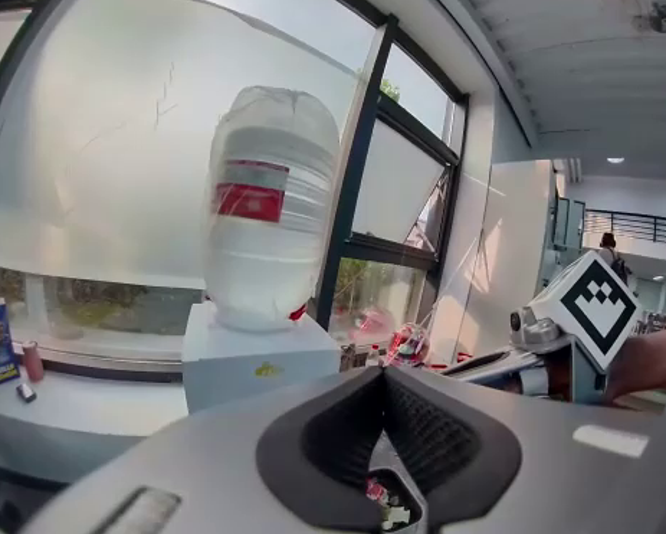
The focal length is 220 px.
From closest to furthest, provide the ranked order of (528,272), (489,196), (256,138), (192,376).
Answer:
1. (192,376)
2. (256,138)
3. (528,272)
4. (489,196)

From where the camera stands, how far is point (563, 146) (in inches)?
53.17

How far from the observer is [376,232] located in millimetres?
1196

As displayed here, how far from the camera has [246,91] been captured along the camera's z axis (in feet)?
1.050

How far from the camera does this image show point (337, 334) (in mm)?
1407

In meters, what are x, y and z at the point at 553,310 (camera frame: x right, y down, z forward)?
(0.152, 0.032, 0.103)

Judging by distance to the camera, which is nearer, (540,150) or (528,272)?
(528,272)

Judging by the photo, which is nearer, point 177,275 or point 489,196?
point 177,275

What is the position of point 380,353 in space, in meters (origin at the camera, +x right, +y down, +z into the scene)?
(0.292, 0.562, 1.322)

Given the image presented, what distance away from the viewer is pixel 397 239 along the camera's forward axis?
50.99 inches

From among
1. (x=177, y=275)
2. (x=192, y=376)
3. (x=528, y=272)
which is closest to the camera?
(x=192, y=376)

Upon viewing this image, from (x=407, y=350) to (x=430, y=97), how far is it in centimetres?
183.4

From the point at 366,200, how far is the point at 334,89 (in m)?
0.600

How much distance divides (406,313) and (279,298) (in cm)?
149.8

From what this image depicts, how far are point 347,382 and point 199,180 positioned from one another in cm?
96.0

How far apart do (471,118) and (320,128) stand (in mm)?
1686

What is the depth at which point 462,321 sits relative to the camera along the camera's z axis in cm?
127.7

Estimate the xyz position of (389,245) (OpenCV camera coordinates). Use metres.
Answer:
(0.311, -0.123, 1.181)

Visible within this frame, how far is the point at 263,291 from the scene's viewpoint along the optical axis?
381 millimetres

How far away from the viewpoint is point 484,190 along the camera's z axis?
3.954 ft

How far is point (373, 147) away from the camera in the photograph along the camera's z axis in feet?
3.542

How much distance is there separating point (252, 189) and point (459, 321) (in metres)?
1.464

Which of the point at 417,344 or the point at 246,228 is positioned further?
the point at 417,344
